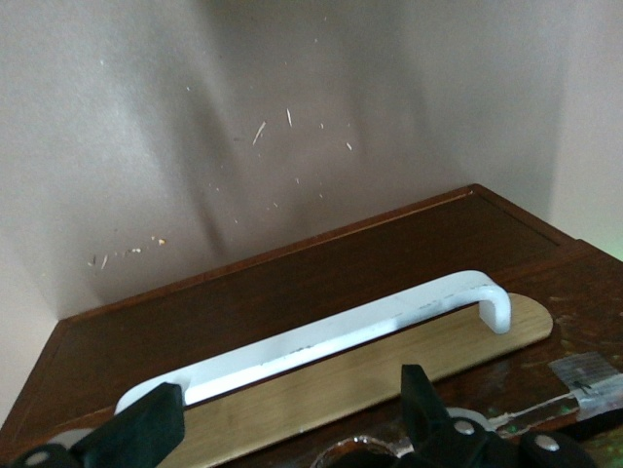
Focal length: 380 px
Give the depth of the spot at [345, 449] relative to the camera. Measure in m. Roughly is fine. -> The estimated depth of the spot at [345, 449] from the camera is 0.15 m.
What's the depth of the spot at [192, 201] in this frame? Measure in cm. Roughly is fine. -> Seen from the camera, the spot at [192, 201] lies at a depth of 26 cm.
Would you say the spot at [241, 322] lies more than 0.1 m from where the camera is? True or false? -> True.
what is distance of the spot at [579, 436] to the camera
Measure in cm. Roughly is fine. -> The distance from the camera to the spot at [579, 436] is 14 cm.
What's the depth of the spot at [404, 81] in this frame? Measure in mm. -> In camera coordinates, the spot at [404, 81] has a depth of 259 mm.
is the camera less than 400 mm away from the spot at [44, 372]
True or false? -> True.
